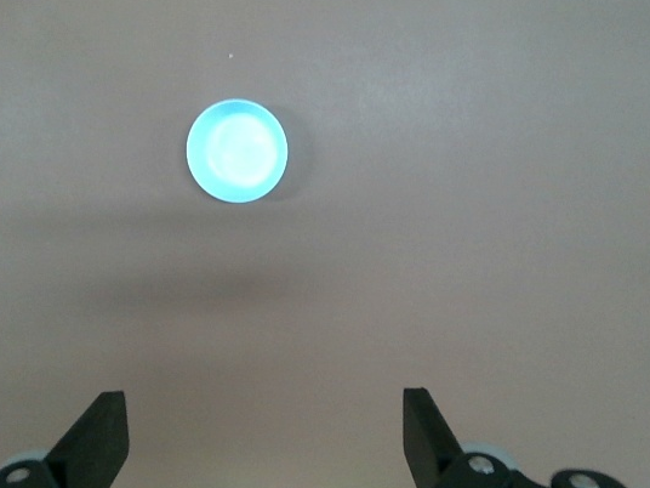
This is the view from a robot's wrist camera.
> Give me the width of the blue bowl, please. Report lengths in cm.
Approximately 12.3 centimeters.
